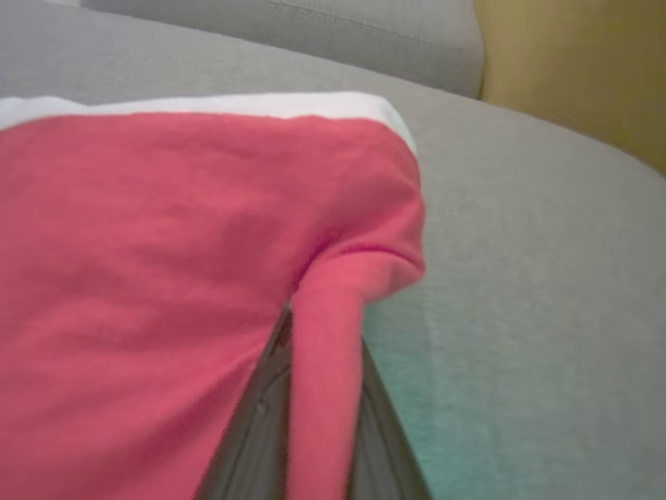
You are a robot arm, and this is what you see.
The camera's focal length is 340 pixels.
Could you estimate how far the point at [538, 483] is from the camera? Report lengths in centimetres. No need to be exact.
=> 12 cm
Say the depth of the point at [98, 282]. Report lengths in centimetres. No need to be exact.
=> 9 cm
Is the point at [153, 257] nearer than 4 cm to the camera or not?
=> no
Estimate the real-world distance between the point at [553, 300] and the point at [538, 483]. Report lengths in centimetres. No need to be exact.
=> 9 cm
which is nearer, the point at [148, 224] or the point at [553, 300]
=> the point at [148, 224]
Check which of the point at [493, 59] and the point at [626, 420] is farther from the camera.
=> the point at [493, 59]
Checking: how far is the point at [98, 282] from the point at [493, 59]? Report lengths in centimetres. No need to be exact.
=> 59 cm
Say how far the point at [148, 224] is from the point at [153, 257]. Report lengths in centimetres. No need to be exact.
=> 1 cm
